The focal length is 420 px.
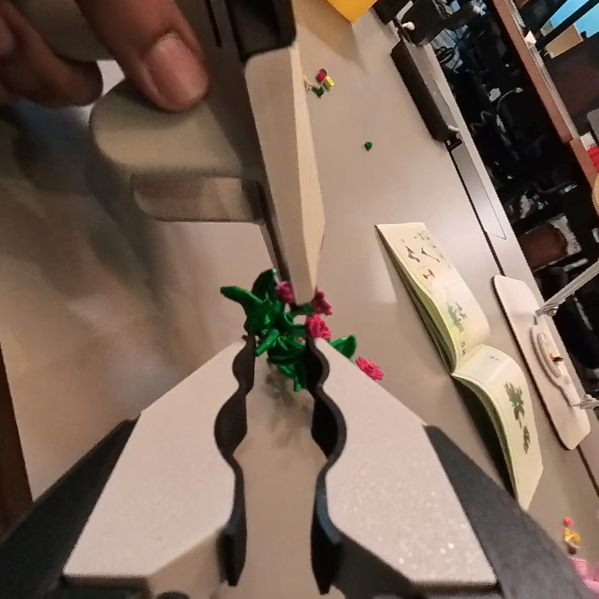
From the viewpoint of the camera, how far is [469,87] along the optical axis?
7.270 feet

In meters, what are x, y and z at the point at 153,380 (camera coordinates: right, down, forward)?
(-0.057, 0.034, 0.157)

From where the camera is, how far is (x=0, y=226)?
14.6cm

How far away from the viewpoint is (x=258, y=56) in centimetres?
11.8

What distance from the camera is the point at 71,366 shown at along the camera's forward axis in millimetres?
138

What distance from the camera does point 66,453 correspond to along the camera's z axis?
12.3 centimetres

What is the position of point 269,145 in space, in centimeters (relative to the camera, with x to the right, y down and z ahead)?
(-0.9, -3.8, 12.2)

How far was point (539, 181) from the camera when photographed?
204.3 cm

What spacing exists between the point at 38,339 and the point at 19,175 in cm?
6.5

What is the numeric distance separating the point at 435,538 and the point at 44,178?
7.04 inches

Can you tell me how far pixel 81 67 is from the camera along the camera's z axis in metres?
0.148

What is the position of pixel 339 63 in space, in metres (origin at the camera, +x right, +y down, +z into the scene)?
(0.036, -0.219, 0.469)

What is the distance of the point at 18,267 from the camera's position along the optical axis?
143 millimetres

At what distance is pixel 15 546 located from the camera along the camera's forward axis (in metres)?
0.059
